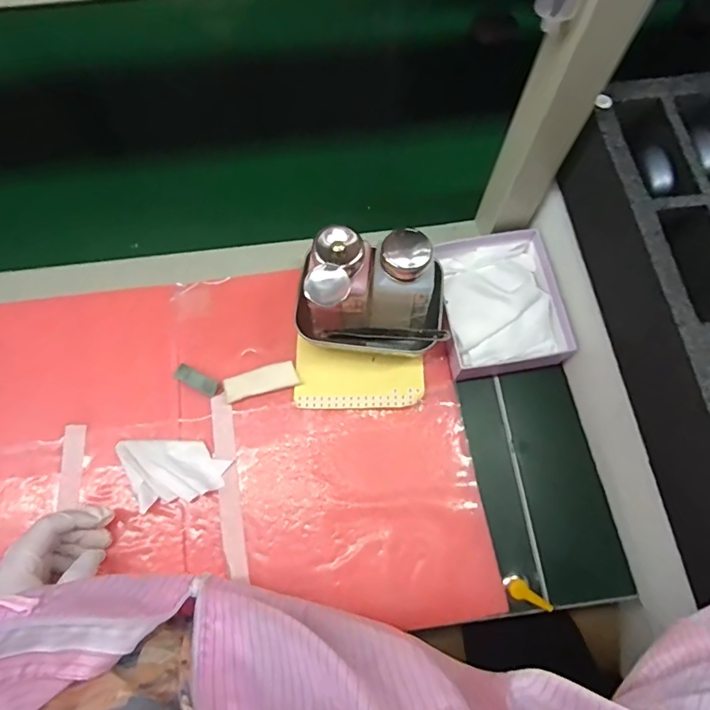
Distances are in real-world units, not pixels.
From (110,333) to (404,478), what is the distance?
0.323m

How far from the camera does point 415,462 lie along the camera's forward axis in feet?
1.484

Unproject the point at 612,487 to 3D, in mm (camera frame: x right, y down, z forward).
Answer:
(232, 120, 443)

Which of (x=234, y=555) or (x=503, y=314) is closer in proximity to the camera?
(x=234, y=555)

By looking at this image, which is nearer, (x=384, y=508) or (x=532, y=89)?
(x=532, y=89)

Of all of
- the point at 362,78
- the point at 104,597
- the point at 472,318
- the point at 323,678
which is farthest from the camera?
the point at 362,78

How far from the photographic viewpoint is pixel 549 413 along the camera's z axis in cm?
49.2

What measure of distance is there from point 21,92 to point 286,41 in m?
0.515

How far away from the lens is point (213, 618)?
294 millimetres

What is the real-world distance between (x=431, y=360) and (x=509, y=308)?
90 millimetres

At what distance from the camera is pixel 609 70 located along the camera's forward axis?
330mm

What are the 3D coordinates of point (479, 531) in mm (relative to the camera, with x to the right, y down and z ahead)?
(110, 156, 435)

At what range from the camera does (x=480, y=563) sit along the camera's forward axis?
428 millimetres

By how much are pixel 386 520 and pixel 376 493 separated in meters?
0.024

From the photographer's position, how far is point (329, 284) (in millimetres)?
367

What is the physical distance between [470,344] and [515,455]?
0.113 metres

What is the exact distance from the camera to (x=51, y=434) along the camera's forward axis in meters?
0.462

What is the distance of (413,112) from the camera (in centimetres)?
83.0

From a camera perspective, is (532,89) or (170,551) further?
(170,551)

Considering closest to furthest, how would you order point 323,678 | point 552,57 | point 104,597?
point 323,678, point 104,597, point 552,57

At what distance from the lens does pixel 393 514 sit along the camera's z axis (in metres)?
0.440

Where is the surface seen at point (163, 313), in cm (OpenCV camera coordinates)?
(-19.5, -4.2, 49.8)

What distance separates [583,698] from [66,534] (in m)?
0.386
